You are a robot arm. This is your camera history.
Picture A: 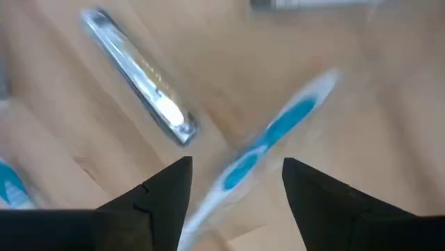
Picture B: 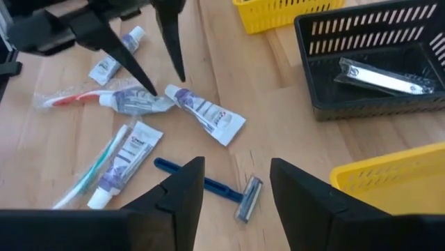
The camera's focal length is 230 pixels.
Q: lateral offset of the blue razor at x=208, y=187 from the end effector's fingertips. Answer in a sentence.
The TCP must translate sideways to align with the blue razor at x=208, y=187, by 2.2cm left.
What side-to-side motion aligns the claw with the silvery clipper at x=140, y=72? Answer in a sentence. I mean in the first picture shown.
In the left-right direction, the silvery clipper at x=140, y=72 is displaced from the claw by 5.2cm left.
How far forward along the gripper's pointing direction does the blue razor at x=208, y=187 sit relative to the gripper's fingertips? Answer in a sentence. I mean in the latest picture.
Projected onto the approach axis, the distance from the fingertips to the blue razor at x=208, y=187 comes to 9.0cm.
